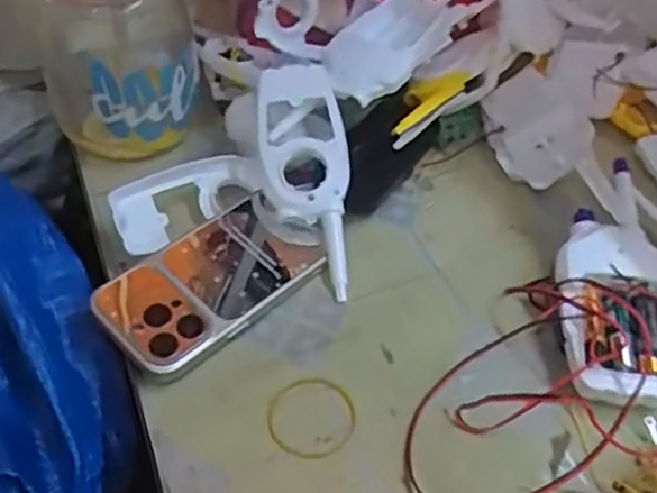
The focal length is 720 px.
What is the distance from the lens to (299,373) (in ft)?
1.348

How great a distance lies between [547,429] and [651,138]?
239 mm

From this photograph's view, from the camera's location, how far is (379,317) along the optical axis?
1.435 ft

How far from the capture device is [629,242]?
42.3 cm

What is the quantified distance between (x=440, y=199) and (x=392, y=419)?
0.183 m

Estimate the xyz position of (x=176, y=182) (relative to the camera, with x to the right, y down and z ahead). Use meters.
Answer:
(-0.104, -0.044, 0.494)

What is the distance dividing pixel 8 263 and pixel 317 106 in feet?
0.733

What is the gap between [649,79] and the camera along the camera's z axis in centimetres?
51.1

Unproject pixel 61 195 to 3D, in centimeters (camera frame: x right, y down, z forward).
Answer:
(-27.1, -5.1, 72.4)

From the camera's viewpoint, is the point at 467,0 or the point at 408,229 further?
the point at 467,0

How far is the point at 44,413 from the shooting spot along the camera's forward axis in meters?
0.416

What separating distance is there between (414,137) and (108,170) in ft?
0.754

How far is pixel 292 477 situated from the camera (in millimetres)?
369

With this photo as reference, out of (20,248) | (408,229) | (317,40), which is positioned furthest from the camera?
(317,40)

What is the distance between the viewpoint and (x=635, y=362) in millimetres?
386

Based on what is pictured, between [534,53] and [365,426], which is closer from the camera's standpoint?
[365,426]

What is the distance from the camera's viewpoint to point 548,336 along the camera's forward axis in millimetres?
426

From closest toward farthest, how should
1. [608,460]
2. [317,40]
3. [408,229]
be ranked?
[608,460] < [408,229] < [317,40]

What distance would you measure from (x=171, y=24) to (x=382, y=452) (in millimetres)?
464

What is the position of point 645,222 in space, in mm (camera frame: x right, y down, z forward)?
(195, -14, 447)

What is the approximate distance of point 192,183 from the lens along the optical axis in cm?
50.0

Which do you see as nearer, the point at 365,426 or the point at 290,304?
the point at 365,426

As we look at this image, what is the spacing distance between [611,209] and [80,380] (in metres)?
0.343
